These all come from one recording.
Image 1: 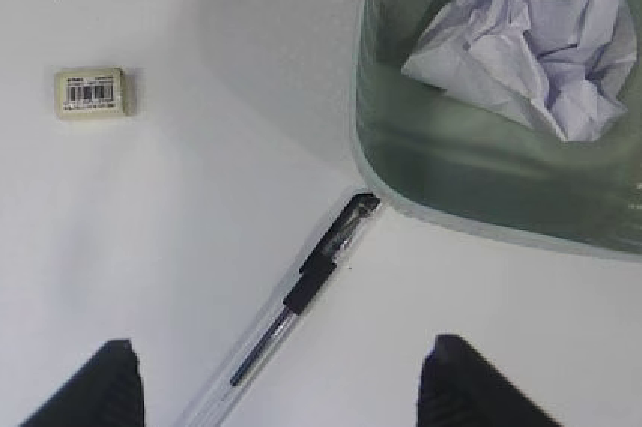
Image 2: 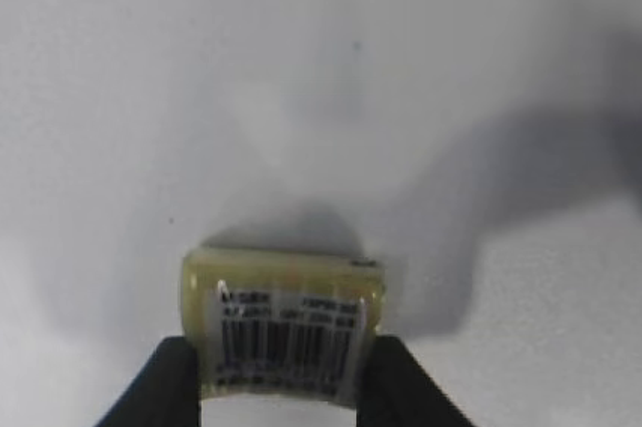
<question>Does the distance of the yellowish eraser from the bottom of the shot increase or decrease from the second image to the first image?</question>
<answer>increase</answer>
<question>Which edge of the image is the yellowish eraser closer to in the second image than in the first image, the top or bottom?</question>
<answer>bottom</answer>
